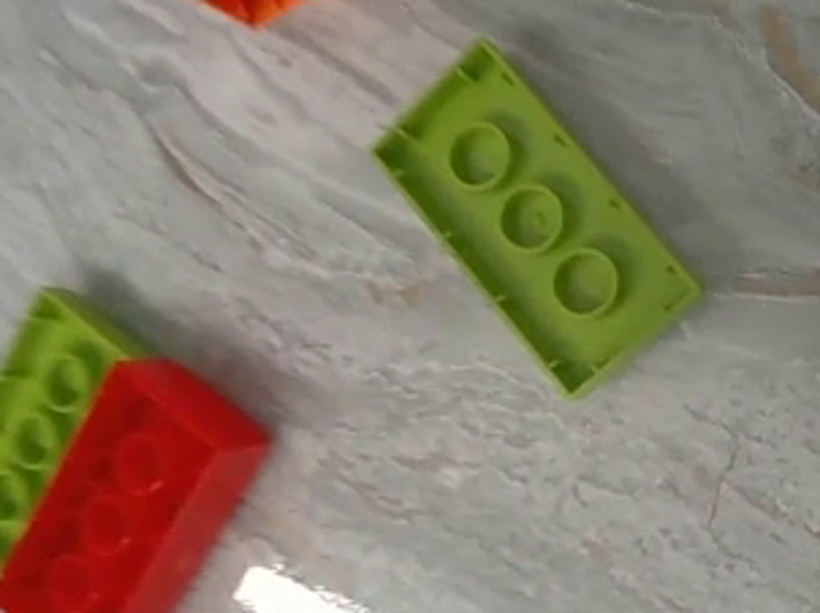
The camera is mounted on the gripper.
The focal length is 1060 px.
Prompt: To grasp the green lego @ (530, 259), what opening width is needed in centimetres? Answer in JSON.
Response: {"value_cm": 3.2}

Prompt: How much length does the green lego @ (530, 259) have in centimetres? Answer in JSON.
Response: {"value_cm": 6.5}

